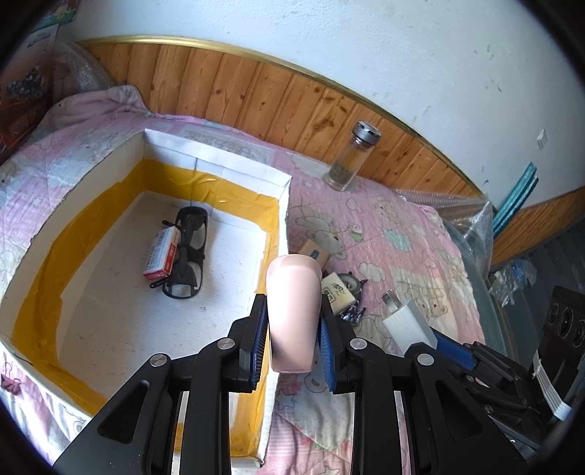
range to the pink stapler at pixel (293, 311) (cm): 9.2
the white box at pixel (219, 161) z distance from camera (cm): 26.7
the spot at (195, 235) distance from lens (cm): 28.9
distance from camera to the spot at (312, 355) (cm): 10.0
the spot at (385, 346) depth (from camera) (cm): 31.9
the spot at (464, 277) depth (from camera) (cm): 58.5
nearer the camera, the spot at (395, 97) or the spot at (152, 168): spot at (152, 168)
